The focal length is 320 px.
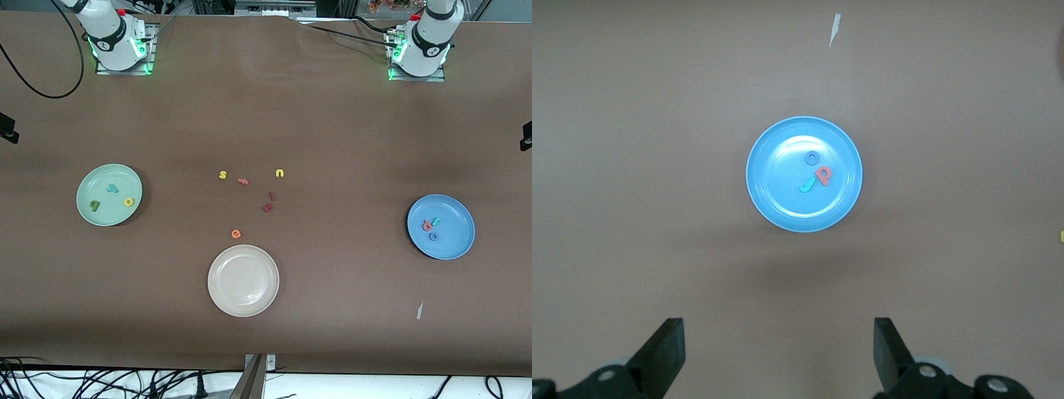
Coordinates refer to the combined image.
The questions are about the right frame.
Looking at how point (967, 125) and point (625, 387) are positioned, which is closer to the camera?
point (625, 387)

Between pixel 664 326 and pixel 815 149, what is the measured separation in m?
0.452

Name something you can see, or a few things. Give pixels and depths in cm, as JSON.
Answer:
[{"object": "blue plate", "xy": [776, 187], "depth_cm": 56.6}]

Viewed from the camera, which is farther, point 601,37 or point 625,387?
point 601,37

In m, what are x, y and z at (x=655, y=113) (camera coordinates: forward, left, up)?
(0.556, 0.252, 0.156)

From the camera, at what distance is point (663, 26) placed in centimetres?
53.6

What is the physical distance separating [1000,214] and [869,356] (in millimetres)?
360

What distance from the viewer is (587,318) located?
61.1 centimetres

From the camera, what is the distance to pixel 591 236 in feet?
1.928

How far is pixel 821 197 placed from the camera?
0.568 meters

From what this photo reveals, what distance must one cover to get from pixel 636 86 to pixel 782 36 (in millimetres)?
265

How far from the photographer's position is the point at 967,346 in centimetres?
61.8

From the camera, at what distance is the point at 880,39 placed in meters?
0.539

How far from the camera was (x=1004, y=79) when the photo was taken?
548 mm

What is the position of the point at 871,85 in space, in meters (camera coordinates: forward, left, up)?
(0.550, -0.122, 0.202)

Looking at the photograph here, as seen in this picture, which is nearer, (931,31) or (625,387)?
(625,387)

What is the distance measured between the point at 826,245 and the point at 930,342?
27.9 cm

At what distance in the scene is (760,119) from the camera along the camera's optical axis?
0.558 metres
